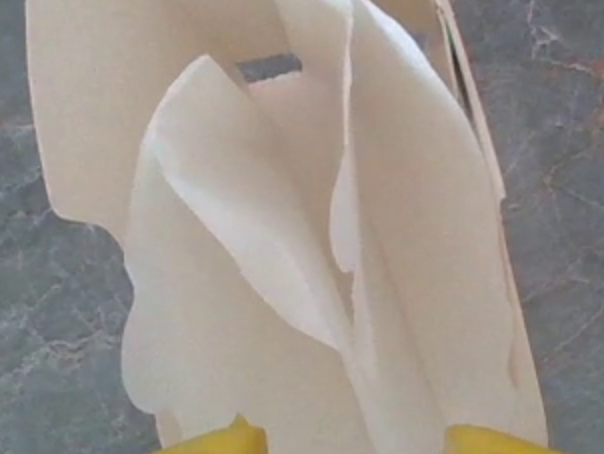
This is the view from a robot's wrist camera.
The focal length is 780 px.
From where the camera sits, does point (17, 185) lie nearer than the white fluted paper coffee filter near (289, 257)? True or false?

False.

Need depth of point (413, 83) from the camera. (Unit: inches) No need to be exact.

4 inches.

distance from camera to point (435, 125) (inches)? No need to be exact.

4 inches.

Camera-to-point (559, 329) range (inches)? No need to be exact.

9 inches.

